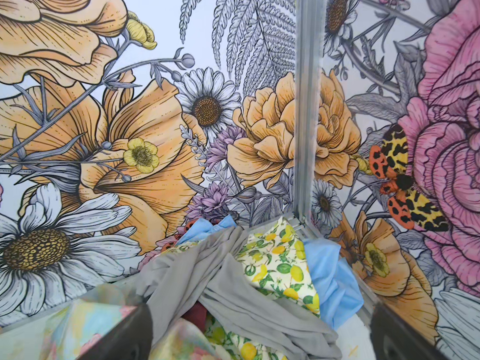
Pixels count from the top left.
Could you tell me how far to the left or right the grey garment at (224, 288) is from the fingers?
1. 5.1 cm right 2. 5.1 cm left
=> 2. 5.1 cm left
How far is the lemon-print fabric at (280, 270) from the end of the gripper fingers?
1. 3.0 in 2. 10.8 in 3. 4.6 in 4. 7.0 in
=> 2. 10.8 in
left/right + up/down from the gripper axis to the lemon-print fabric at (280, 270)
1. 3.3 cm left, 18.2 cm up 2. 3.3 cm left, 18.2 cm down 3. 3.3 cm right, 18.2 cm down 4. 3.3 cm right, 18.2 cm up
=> 3. 3.3 cm right, 18.2 cm down
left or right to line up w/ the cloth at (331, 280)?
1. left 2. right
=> 2. right
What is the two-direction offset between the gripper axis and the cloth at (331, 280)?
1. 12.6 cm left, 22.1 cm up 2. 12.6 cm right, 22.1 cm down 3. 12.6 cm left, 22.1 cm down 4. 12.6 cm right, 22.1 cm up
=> 2. 12.6 cm right, 22.1 cm down
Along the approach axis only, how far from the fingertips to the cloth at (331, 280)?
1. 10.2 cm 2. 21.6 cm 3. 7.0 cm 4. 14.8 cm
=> 2. 21.6 cm
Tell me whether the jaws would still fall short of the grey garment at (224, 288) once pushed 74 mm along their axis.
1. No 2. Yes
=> 2. Yes
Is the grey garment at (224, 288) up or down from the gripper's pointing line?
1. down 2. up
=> 1. down
